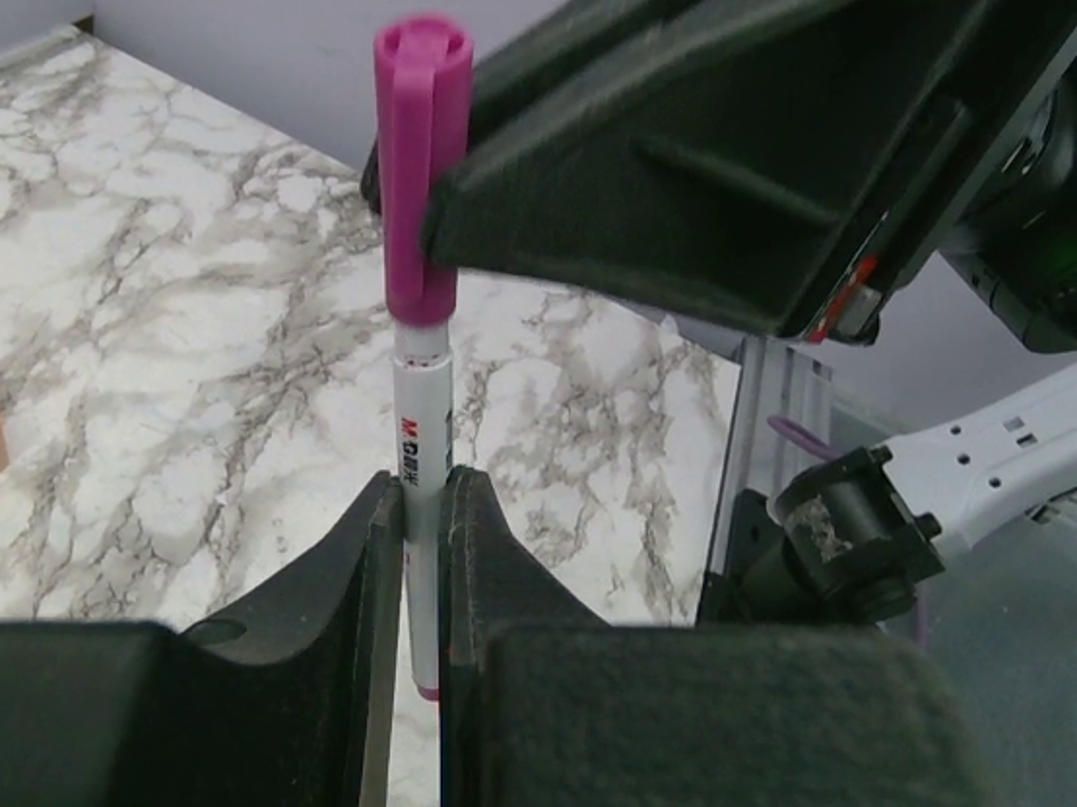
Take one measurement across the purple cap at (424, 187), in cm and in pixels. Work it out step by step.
True size ≈ 4.2 cm
Opposite edges: (424, 16), (424, 324)
Size in pixels = 324 - 16 = 308 px
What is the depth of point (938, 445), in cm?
41.7
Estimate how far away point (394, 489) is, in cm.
13.2
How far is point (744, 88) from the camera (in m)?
0.11
